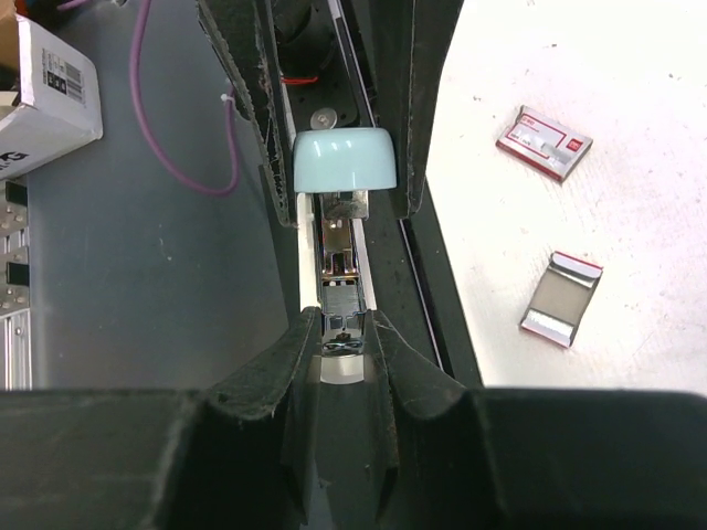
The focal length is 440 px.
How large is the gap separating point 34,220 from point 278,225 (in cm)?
39.6

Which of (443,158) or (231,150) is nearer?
(443,158)

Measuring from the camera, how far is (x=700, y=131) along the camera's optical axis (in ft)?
1.11

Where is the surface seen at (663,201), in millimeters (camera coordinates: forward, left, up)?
(339, -246, 49)

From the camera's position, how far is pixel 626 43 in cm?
37.0

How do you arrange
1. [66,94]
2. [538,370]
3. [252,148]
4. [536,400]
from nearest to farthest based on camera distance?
1. [536,400]
2. [538,370]
3. [252,148]
4. [66,94]

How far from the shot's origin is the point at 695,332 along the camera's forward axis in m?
0.32

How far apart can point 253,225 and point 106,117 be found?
0.986 ft

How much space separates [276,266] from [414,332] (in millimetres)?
160

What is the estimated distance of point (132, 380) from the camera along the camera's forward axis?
494mm

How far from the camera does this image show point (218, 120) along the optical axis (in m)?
0.52

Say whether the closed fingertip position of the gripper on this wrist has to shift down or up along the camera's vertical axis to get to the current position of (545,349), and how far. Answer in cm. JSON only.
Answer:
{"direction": "down", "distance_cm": 5.1}

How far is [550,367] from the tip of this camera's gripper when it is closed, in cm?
26.2

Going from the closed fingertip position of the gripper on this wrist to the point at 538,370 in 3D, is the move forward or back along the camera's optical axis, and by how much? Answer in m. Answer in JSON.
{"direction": "forward", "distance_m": 0.199}

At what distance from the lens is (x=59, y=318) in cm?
55.3

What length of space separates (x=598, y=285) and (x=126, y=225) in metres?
0.52

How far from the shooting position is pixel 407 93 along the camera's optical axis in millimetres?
107

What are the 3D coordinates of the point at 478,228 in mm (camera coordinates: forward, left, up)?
(386, -113, 32)

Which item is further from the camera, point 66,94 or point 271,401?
point 66,94

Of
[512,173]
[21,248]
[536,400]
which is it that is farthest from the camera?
[21,248]

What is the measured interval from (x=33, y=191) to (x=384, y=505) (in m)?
0.73

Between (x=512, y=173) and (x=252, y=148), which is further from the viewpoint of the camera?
(x=252, y=148)

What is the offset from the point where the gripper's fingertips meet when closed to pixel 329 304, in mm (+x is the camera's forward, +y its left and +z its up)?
(-5, 4, 5)

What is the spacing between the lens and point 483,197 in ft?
1.28

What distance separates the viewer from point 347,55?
18.40 inches

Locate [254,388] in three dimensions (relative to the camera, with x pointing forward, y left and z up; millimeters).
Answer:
(79, 18, -23)

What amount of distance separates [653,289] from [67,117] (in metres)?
0.65
